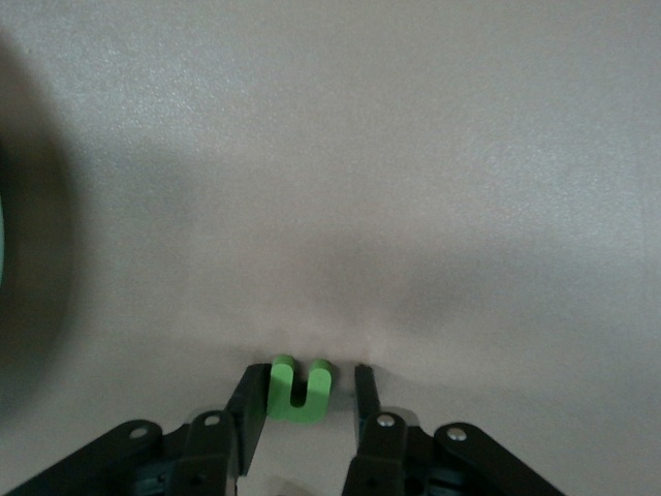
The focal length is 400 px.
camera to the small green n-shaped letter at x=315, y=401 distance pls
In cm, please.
15.1 cm

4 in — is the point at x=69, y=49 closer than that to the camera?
nope

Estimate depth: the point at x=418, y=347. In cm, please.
15.7 cm

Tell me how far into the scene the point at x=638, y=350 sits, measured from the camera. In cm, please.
15.9 cm

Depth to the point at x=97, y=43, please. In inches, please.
5.4 in

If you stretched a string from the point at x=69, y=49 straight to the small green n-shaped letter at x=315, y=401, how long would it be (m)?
0.152 m

